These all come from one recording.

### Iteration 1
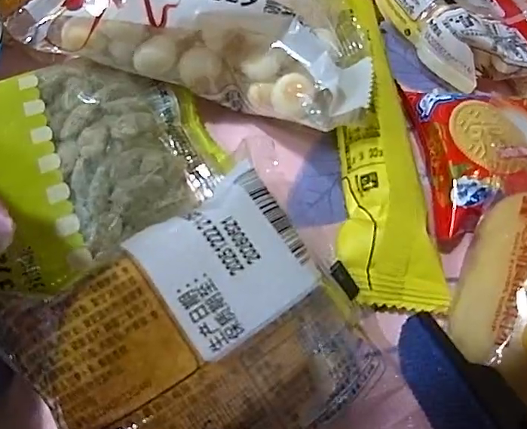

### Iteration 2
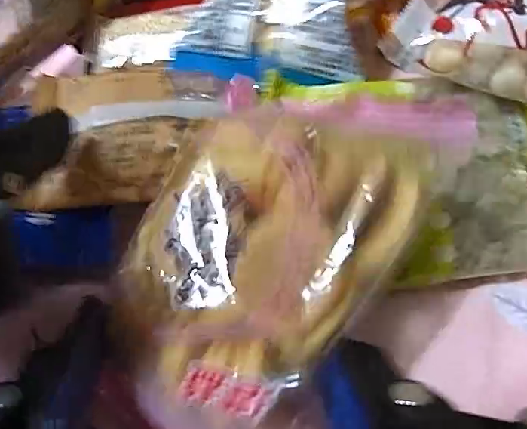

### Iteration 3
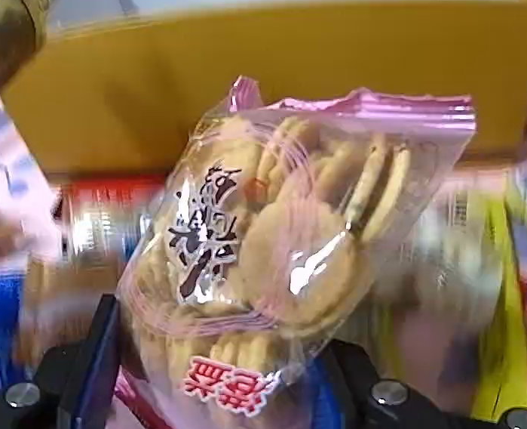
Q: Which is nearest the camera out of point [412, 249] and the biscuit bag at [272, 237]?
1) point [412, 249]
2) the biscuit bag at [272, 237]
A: 2) the biscuit bag at [272, 237]
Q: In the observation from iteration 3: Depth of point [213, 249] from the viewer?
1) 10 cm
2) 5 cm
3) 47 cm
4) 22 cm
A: 1) 10 cm
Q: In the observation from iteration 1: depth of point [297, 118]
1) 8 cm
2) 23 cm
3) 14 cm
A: 3) 14 cm
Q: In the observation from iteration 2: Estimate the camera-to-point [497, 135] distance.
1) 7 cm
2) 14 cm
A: 2) 14 cm
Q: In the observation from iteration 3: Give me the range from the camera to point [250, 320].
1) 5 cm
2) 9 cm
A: 2) 9 cm
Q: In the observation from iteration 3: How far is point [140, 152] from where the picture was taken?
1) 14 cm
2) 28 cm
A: 2) 28 cm
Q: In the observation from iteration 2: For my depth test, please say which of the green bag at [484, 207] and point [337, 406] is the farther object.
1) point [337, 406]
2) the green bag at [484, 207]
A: 2) the green bag at [484, 207]
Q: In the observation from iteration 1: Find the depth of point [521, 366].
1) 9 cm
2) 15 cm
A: 1) 9 cm
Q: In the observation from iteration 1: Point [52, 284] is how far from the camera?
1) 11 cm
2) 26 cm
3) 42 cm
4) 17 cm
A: 1) 11 cm
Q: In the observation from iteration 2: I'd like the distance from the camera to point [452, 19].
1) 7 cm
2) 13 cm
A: 2) 13 cm
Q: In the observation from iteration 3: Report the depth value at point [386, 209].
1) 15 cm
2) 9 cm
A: 2) 9 cm
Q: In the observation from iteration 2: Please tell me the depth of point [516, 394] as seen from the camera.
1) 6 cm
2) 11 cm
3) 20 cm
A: 2) 11 cm
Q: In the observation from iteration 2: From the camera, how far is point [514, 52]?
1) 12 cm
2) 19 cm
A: 1) 12 cm
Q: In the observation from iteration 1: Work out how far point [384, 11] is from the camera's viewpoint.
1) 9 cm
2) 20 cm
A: 2) 20 cm
